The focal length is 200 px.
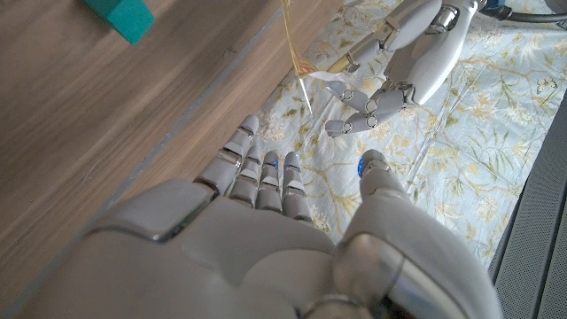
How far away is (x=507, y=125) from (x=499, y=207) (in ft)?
0.867

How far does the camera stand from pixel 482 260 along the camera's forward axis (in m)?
0.613

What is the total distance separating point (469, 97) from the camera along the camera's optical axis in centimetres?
67.1

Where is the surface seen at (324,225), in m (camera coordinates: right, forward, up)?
(0.109, 0.568, -0.158)

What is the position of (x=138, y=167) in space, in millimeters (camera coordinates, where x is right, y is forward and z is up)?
(-210, 278, -1)

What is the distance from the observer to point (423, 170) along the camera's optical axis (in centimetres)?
62.6

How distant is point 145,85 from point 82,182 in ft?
0.390

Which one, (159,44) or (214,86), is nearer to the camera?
(159,44)

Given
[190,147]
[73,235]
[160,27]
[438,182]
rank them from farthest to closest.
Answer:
1. [438,182]
2. [190,147]
3. [73,235]
4. [160,27]

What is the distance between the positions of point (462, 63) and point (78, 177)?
39.84 inches

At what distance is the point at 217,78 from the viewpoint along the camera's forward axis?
316 mm

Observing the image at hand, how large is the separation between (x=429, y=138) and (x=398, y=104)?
527mm

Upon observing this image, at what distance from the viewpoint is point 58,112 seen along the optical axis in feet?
0.512

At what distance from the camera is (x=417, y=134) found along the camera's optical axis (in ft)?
2.086

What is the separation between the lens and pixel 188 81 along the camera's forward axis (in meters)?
0.261

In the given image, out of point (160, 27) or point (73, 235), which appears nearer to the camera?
point (160, 27)

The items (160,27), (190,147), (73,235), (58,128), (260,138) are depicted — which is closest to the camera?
(58,128)

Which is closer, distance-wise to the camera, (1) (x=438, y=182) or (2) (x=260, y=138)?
(2) (x=260, y=138)

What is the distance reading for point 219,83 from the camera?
1.082ft

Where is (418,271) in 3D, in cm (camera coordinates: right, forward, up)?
(3.2, 4.8, -2.4)

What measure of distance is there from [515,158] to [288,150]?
0.767 metres

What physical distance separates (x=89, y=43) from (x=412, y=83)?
299 millimetres

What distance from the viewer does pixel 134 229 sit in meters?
0.054
